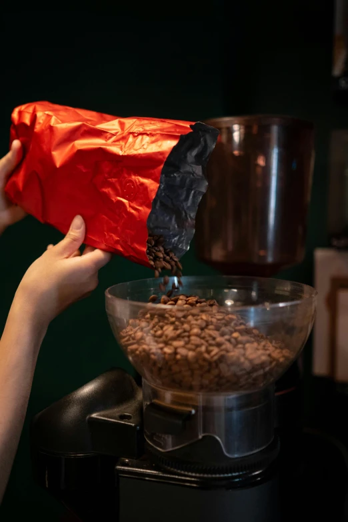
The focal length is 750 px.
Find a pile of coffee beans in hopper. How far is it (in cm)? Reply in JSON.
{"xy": [198, 341], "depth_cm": 75.0}
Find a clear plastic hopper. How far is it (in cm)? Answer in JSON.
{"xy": [214, 354], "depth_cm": 74.7}
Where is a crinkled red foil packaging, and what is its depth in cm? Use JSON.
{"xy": [111, 175], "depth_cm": 86.5}
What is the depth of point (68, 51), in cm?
117.4
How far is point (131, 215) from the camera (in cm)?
84.9
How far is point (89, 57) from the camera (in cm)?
120.3
